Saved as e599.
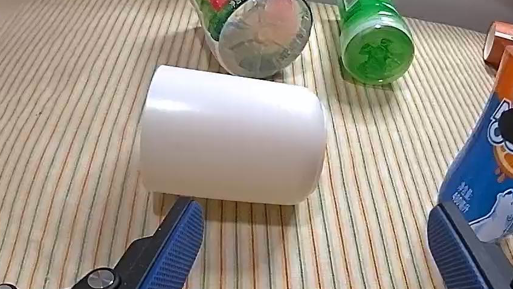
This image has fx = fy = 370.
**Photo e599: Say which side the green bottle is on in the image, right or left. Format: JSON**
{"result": "right"}

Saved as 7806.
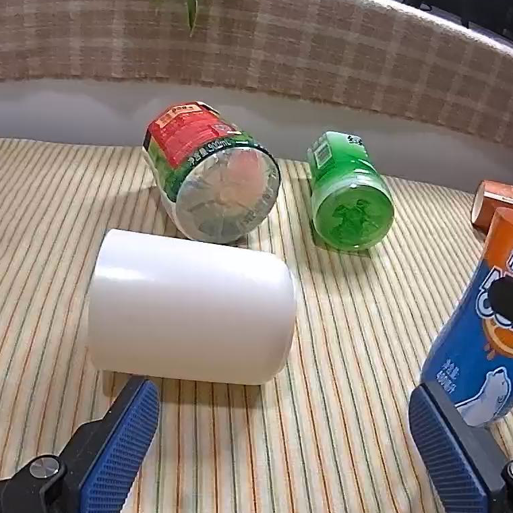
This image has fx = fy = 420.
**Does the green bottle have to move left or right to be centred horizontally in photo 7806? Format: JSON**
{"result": "left"}

